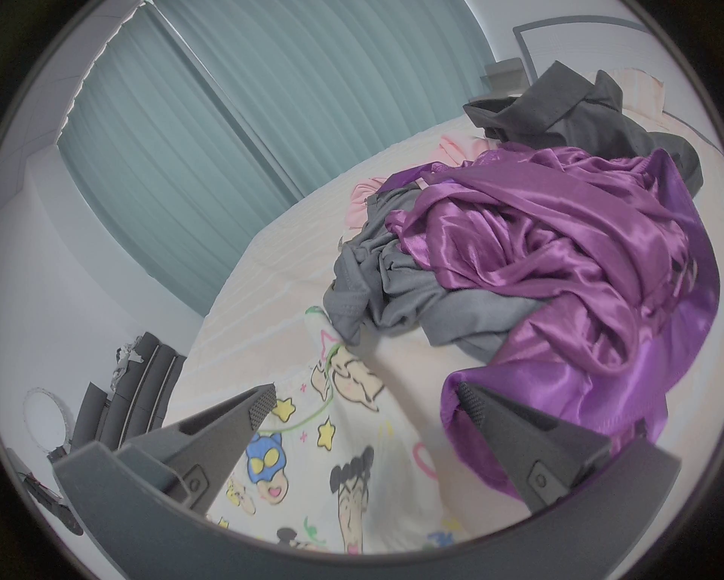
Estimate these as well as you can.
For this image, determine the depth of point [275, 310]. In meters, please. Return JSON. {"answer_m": 0.276}
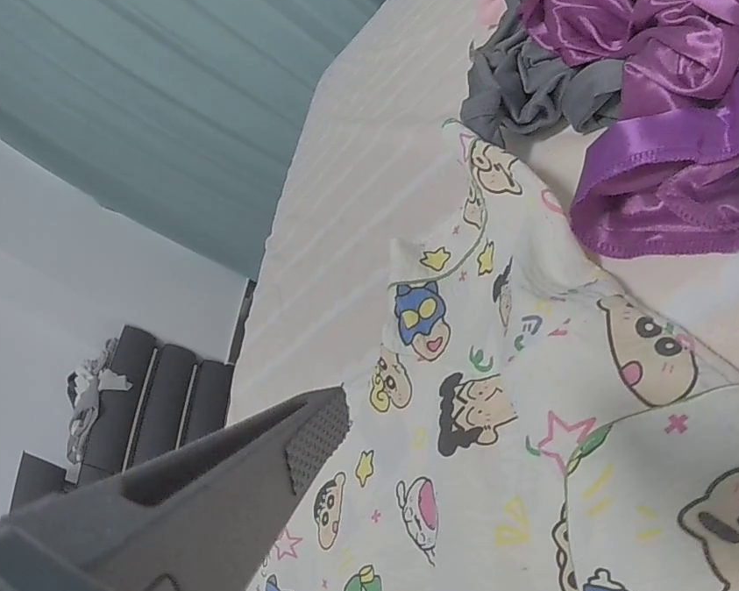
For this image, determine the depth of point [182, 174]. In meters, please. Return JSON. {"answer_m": 1.986}
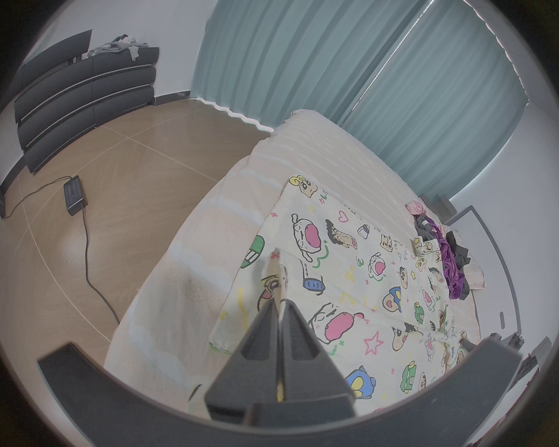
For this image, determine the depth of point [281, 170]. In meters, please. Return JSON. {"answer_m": 0.256}
